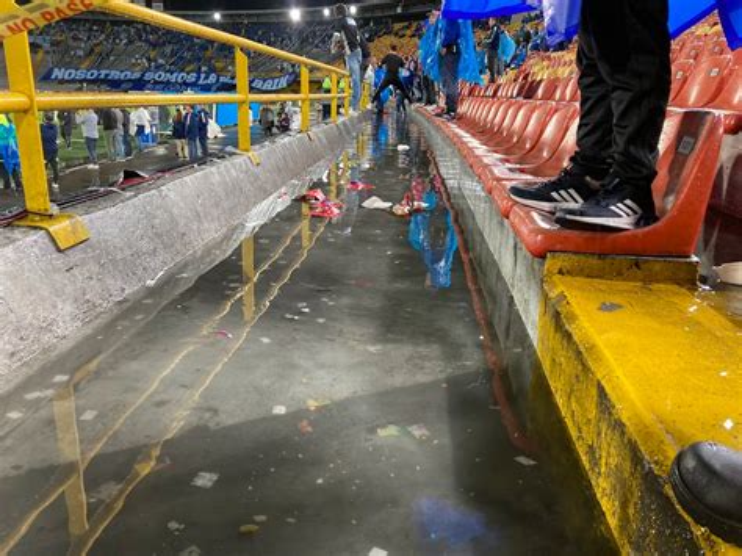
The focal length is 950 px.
Teleop here, how wide is the black sneaker located at 614,207 so I can set the jaws?
Answer: 0.12 m.
Let me know the depth of the black sneaker located at 614,207.
Answer: 2.42 m.
